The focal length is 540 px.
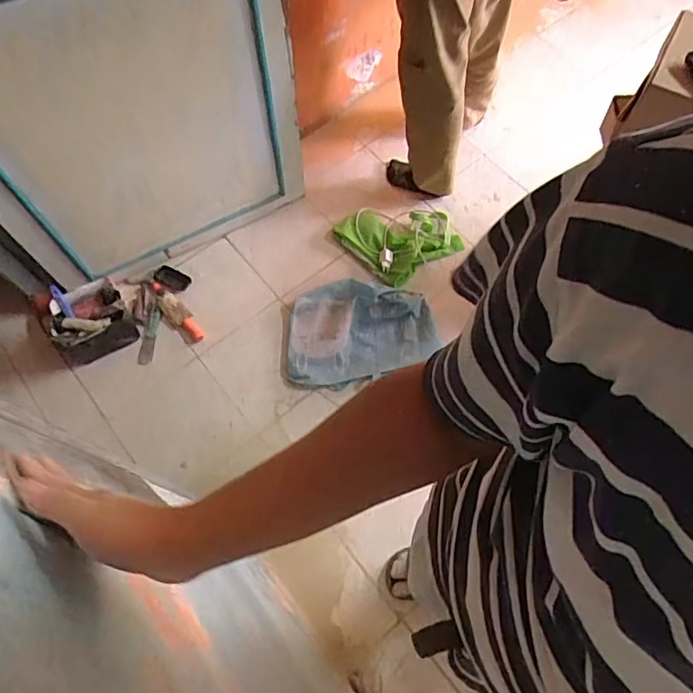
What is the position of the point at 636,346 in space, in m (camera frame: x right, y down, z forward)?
(0.107, 0.000, 0.198)

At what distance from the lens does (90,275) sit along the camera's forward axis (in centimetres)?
161.5

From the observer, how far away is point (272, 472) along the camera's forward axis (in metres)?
0.43

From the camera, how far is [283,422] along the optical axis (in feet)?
4.95

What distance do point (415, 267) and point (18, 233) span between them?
108.8cm

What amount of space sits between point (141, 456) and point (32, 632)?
1248 mm

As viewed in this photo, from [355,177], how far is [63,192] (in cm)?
89.1

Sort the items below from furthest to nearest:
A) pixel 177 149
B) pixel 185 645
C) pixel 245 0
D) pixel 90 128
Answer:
pixel 177 149 > pixel 90 128 > pixel 245 0 > pixel 185 645

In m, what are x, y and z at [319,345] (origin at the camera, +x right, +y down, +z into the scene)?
(-0.078, -0.004, 1.585)

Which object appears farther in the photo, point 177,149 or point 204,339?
point 204,339

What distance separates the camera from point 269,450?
1481 mm

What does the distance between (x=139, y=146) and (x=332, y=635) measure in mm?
1304

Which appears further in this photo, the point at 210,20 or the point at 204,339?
the point at 204,339

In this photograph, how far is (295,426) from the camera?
1499 millimetres

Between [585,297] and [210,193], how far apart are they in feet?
5.16

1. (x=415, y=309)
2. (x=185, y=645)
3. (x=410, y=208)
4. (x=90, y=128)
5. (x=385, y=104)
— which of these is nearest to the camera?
(x=185, y=645)

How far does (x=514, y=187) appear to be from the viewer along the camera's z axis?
1981 mm

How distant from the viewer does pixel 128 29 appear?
1.11 meters

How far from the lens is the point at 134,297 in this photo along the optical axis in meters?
1.68

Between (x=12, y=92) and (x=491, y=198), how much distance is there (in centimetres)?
144.5

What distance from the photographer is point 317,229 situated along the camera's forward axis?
172.0cm

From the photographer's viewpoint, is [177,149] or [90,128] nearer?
[90,128]

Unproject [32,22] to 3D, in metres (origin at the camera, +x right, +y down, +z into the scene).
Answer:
(-0.603, -0.624, 1.046)
